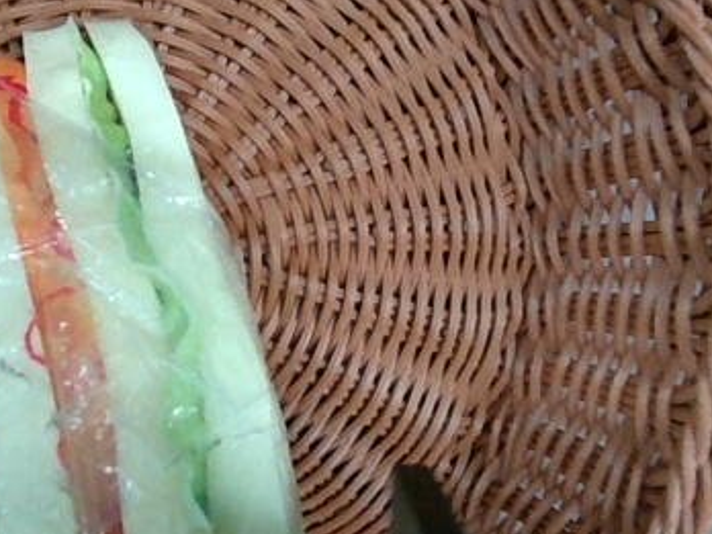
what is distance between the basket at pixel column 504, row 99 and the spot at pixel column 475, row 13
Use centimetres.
Approx. 2.4 cm
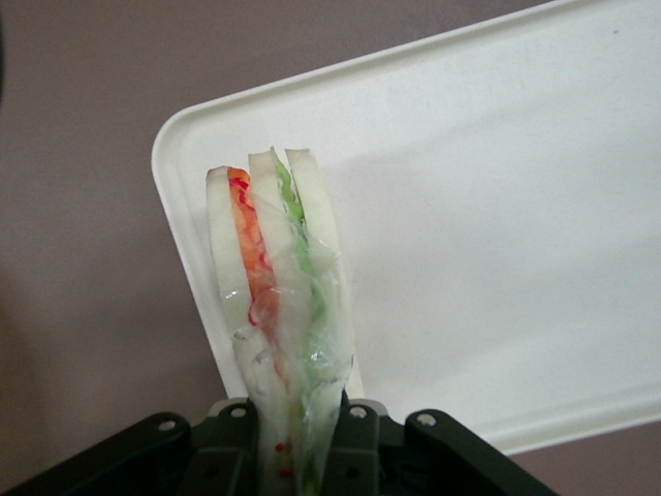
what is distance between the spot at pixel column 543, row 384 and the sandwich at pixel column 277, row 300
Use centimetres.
Approx. 22.0 cm
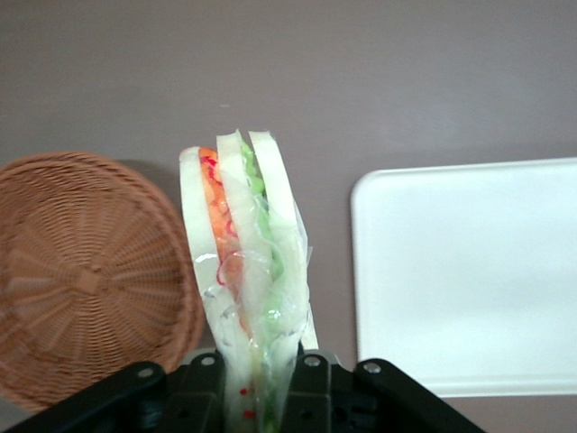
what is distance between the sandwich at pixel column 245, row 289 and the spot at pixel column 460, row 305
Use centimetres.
Approx. 35.1 cm
